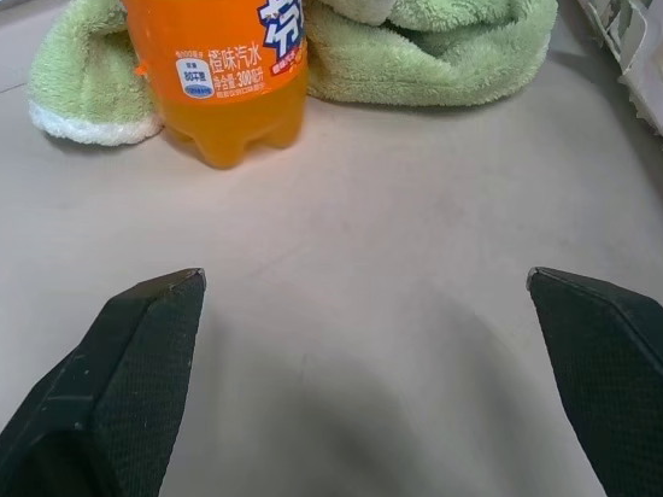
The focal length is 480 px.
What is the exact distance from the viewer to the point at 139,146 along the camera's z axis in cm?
17.9

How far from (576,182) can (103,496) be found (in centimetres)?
16.0

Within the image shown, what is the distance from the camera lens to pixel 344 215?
155 mm

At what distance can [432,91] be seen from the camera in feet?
0.604

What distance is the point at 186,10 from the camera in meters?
0.131

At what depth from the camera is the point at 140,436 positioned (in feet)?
0.223

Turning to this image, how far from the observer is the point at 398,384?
0.116 metres

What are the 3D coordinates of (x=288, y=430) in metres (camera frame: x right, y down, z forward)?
(-0.010, 0.042, 0.109)

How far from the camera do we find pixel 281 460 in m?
0.105

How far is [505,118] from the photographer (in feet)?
0.602

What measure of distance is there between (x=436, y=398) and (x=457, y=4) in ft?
0.450

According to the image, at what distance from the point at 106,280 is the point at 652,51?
0.682 ft

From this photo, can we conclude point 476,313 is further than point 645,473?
Yes

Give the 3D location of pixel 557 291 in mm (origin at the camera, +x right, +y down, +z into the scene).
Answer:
(42, 8, 90)

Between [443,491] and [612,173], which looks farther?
[612,173]

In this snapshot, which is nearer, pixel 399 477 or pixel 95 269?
pixel 399 477

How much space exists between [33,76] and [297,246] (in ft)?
0.397

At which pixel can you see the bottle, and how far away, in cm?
(211, 52), 14.0 cm
